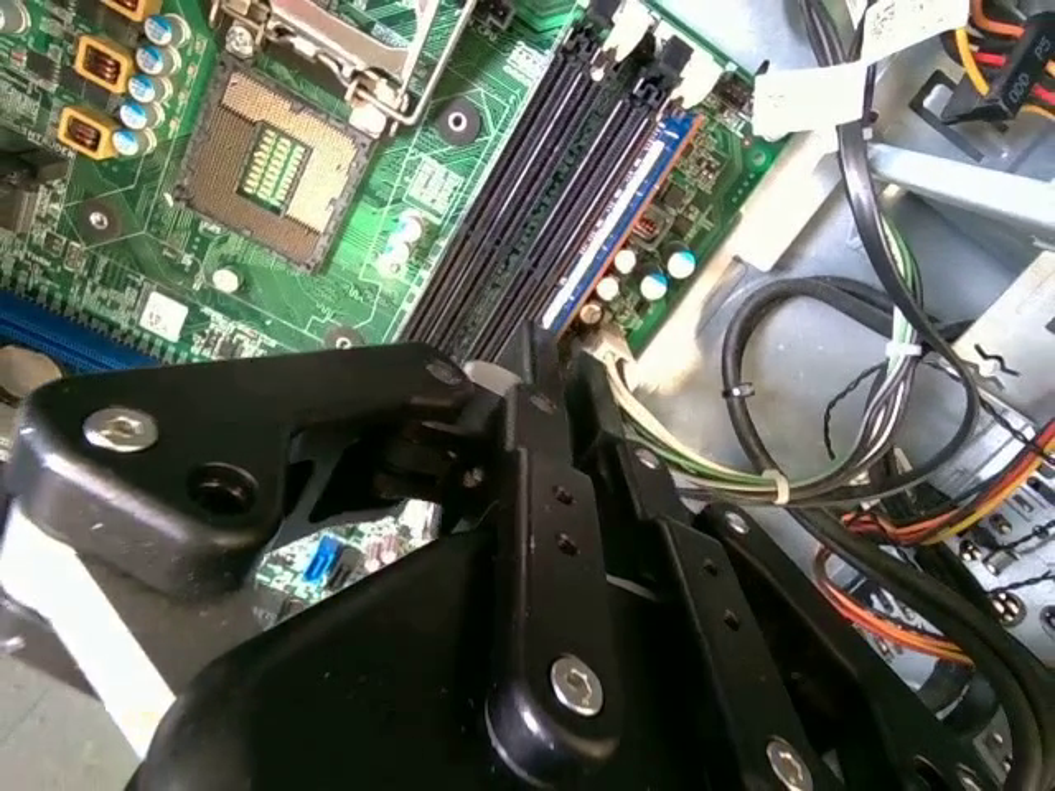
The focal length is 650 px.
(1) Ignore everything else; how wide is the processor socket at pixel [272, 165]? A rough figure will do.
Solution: Approximately 4 cm
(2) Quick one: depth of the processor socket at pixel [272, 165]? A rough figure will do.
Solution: Approximately 18 cm
